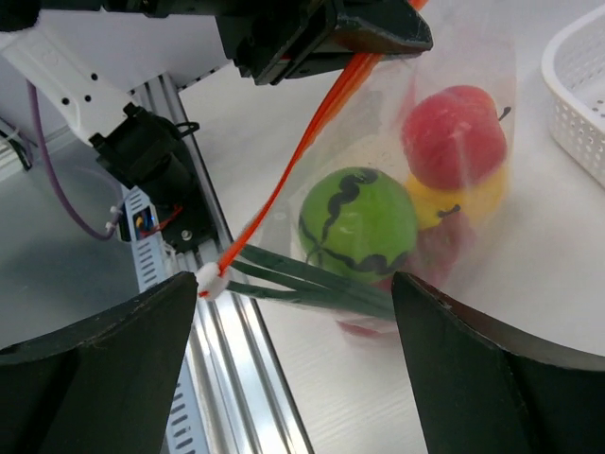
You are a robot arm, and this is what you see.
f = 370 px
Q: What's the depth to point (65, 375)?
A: Roughly 67 millimetres
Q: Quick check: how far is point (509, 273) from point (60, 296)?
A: Roughly 547 millimetres
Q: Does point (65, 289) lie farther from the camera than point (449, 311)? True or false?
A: True
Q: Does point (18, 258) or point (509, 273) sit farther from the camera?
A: Point (18, 258)
